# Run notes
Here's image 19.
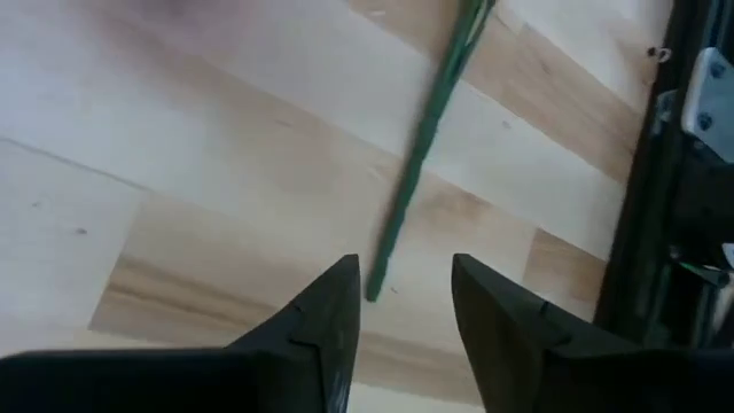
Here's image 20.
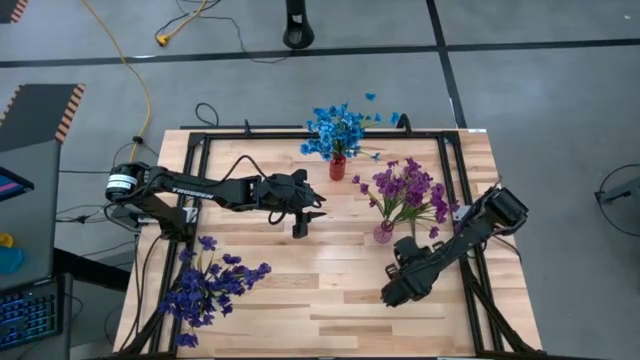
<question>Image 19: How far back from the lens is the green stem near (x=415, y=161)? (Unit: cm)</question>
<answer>Somewhere near 15.1 cm.</answer>
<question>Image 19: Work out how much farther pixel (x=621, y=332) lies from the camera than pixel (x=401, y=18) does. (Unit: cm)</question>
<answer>Looks like 4.2 cm.</answer>
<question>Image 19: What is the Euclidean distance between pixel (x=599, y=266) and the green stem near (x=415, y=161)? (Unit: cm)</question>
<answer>Roughly 12.6 cm in a straight line.</answer>
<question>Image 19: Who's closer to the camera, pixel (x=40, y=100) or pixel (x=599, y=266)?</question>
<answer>Pixel (x=40, y=100), it seems.</answer>
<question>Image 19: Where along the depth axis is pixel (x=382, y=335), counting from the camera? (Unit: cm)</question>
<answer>Looks like 14.7 cm.</answer>
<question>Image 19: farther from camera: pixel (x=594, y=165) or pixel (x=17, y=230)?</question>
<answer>My answer is pixel (x=594, y=165).</answer>
